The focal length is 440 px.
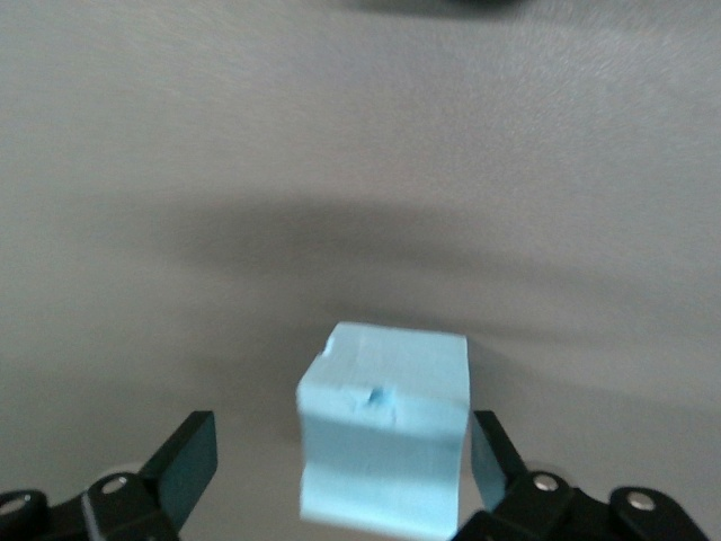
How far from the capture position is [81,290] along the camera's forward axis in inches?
9.06

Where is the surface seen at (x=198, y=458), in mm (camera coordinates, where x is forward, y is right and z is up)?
(137, -52, -59)

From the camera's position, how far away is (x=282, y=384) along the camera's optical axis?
224mm

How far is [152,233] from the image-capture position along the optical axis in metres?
0.214

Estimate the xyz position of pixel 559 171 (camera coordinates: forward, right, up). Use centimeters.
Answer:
(17.6, 8.0, 4.1)

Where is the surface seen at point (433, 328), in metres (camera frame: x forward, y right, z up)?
(0.202, 0.032, -0.026)

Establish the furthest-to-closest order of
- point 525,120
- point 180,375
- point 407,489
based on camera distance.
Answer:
point 180,375 → point 525,120 → point 407,489

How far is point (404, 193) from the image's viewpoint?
18.9 centimetres

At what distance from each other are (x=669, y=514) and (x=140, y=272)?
22.6 centimetres

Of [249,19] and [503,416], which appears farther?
[503,416]

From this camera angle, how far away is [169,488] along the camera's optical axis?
0.385ft

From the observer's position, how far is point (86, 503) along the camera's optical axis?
0.330ft

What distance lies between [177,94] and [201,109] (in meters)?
0.013

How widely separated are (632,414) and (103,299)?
0.876 ft

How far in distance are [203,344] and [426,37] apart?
17.8 cm

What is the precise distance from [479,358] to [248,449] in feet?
0.442

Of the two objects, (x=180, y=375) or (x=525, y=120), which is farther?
(x=180, y=375)

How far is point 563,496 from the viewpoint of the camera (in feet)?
0.324

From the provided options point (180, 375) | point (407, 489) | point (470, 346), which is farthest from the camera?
point (180, 375)

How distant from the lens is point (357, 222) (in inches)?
7.70

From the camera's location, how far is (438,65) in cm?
17.4

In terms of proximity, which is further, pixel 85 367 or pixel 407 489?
pixel 85 367

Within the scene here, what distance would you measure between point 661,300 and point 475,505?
13.4 cm
